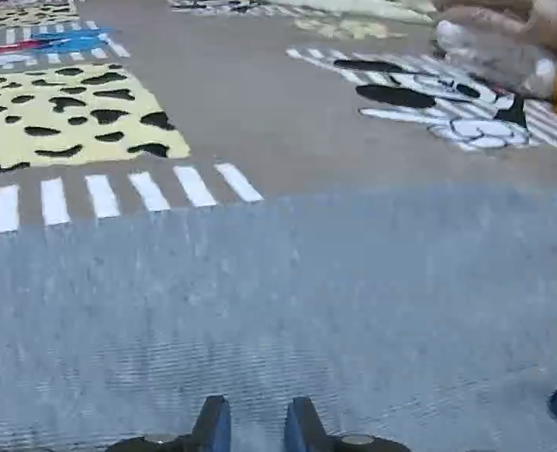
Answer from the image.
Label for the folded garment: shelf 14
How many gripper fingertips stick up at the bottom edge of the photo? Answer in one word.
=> Two
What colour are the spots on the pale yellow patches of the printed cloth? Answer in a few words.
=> Black
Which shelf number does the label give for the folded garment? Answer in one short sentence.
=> The label says the folded garment goes on shelf 14.
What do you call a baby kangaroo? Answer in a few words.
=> A joey
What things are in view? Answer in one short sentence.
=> A knit fabric lies on a printed cloth, with the gripper's fingers at the bottom edge.
Which has the lower depth value, pixel x=479, y=214 or the brown patterned bedspread located at x=269, y=126?
=> The closer one is pixel x=479, y=214.
